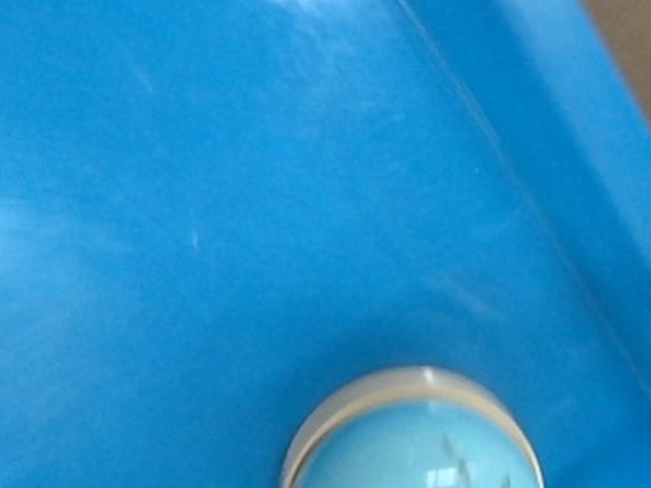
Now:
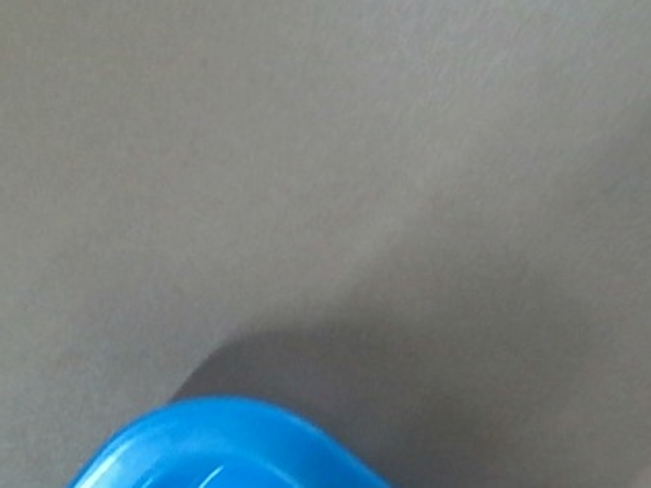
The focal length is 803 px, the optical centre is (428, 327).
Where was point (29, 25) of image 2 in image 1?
out of view
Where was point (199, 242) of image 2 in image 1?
out of view
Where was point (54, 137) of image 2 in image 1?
out of view
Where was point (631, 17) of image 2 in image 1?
out of view
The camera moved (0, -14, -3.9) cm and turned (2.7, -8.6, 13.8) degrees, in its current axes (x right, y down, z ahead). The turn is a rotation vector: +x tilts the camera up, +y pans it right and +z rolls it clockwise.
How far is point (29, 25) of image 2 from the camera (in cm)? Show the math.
Same point in image 1: out of view, so can't triangulate
Estimated depth ≈ 19.0 cm
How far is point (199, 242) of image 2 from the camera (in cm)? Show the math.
Same point in image 1: out of view, so can't triangulate
Estimated depth ≈ 20.0 cm
